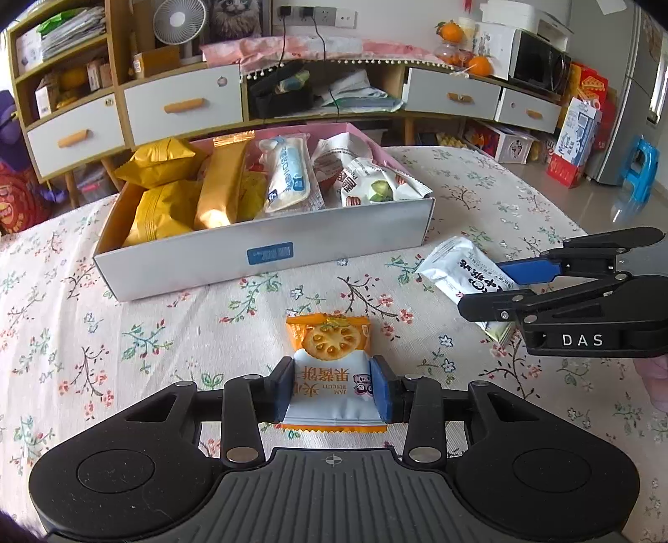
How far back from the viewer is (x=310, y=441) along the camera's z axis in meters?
0.142

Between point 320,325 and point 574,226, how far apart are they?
362 millimetres

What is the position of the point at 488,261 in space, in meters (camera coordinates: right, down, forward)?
(0.111, -0.020, 0.208)

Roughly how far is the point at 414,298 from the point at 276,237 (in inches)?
4.03

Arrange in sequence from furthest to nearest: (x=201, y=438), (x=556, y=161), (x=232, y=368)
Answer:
1. (x=556, y=161)
2. (x=232, y=368)
3. (x=201, y=438)

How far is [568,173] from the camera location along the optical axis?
1.153m

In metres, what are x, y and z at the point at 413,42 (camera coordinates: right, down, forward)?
(0.337, -1.058, 0.999)

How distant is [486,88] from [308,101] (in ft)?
2.395

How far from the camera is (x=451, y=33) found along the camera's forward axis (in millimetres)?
918

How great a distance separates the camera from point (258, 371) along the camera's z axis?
0.170 m

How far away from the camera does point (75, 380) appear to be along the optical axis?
0.494 feet

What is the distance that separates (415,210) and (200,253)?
155mm

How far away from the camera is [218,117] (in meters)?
0.811

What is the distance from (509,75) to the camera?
92.3 cm

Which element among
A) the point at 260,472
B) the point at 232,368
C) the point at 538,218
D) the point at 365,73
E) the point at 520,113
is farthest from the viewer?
the point at 520,113

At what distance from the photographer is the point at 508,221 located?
29.5 cm

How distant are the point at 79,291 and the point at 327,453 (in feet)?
0.868

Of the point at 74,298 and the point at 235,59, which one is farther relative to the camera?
the point at 235,59

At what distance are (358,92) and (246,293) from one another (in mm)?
986

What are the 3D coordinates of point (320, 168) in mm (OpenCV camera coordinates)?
(-14, -111, 274)

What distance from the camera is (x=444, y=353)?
18.1 cm

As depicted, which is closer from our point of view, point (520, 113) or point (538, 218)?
point (538, 218)

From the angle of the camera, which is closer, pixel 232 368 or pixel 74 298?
pixel 232 368
